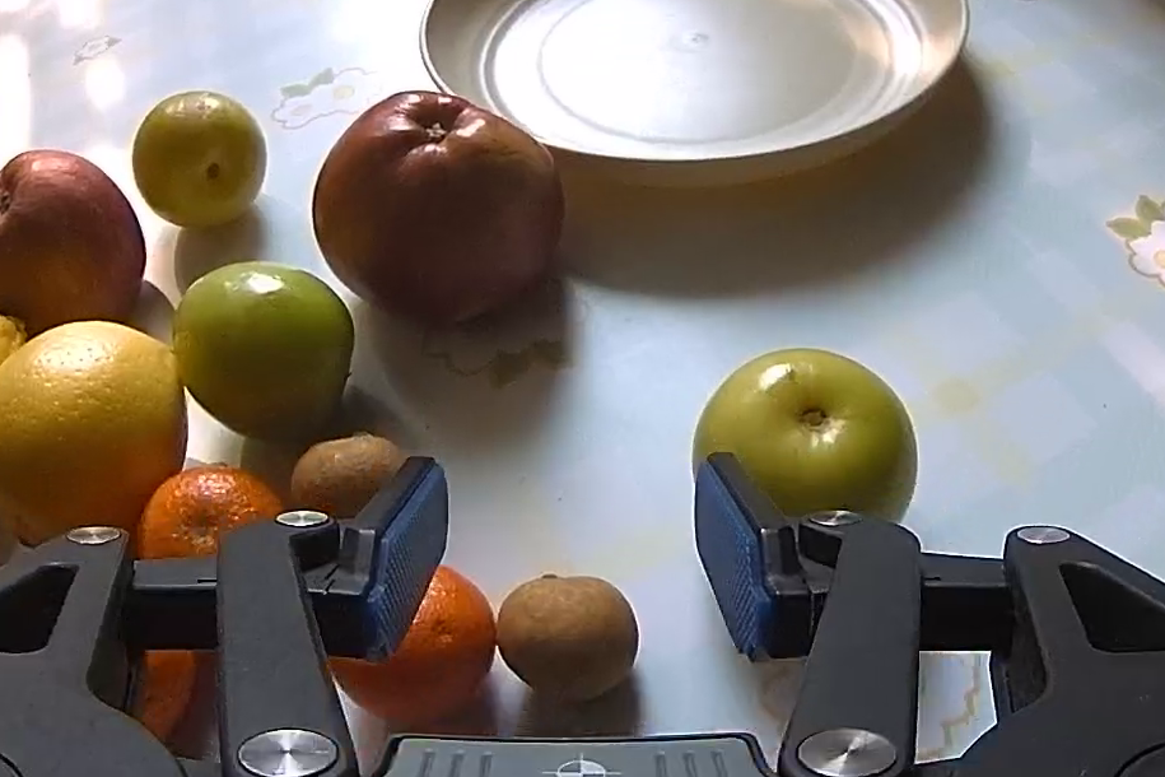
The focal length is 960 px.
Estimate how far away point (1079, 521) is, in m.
0.19
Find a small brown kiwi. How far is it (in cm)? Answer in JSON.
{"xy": [567, 629], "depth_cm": 17.0}
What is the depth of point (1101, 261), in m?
0.25
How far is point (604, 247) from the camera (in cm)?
28.1
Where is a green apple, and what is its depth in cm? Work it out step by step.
Location: (807, 422)
Endpoints: (696, 427), (915, 437)
Apparent size = √((915 − 696)² + (437 − 427)²) = 219 px
Physical size ≈ 4.5 cm
Distance from the camera = focal length × physical size / apparent size = 960 × 4.5 / 219 = 19.7 cm
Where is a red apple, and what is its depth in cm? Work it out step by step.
Location: (439, 204)
Endpoints: (326, 157), (551, 266)
Apparent size = √((551 − 326)² + (266 − 157)²) = 250 px
Physical size ≈ 6.6 cm
Distance from the camera = focal length × physical size / apparent size = 960 × 6.6 / 250 = 25.3 cm
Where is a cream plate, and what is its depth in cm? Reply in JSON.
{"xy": [666, 31], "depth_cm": 35.3}
